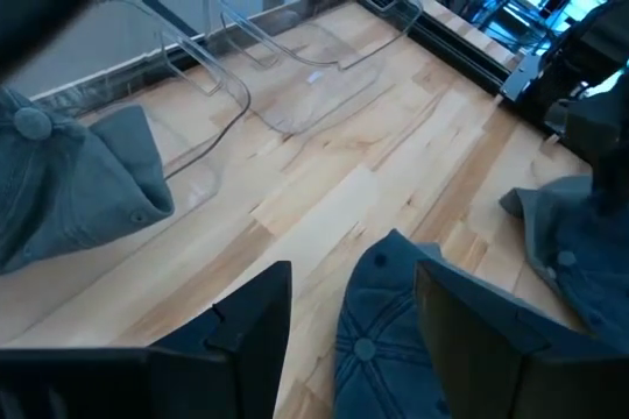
> how far left or right do the fingers have to go to be in line with the cap at <610, 260>
Measure in inches.
right: 12.0 inches
> How far is the top button at <33, 122> beyond where the jaws currently end, along the gripper axis (inches)?
approximately 3.8 inches
> Robot: what's my move to the grey hat at <56, 184> in my own frame, on all axes (inches)?
left: 6.0 inches / up: 0.1 inches / forward: 3.8 inches
